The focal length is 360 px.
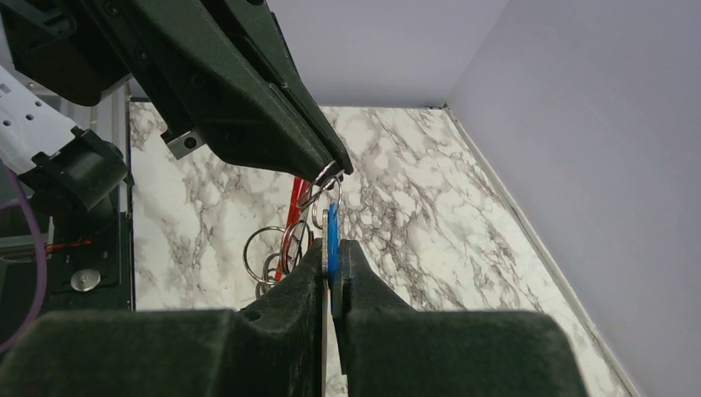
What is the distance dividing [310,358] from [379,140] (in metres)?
0.724

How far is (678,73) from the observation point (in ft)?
1.743

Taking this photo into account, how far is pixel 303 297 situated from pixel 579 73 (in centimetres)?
76.4

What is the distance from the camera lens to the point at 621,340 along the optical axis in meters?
0.632

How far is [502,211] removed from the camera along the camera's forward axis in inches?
30.18

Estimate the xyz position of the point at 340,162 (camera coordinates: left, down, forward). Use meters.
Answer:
(0.004, -0.014, 0.136)

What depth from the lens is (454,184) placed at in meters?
0.767

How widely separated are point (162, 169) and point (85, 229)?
0.150 m

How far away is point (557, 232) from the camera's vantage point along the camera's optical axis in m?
0.727

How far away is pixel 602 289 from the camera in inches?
25.84

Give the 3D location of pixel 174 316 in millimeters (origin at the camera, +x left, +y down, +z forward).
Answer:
(17, 11, 35)

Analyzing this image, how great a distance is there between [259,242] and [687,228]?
0.651 meters

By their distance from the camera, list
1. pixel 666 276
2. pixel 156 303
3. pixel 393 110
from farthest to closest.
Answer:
1. pixel 393 110
2. pixel 666 276
3. pixel 156 303

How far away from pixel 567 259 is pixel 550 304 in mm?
114

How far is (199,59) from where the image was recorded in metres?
0.129

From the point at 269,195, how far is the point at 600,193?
591 mm

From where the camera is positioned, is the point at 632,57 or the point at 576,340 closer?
the point at 632,57

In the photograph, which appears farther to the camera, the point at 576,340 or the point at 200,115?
the point at 576,340

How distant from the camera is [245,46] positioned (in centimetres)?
14.0

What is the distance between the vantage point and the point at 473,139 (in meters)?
0.901

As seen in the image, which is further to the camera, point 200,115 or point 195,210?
point 195,210

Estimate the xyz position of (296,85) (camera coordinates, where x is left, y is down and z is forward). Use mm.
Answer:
(21, -43, 138)

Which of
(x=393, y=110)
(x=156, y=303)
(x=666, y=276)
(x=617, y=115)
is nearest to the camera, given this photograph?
(x=156, y=303)
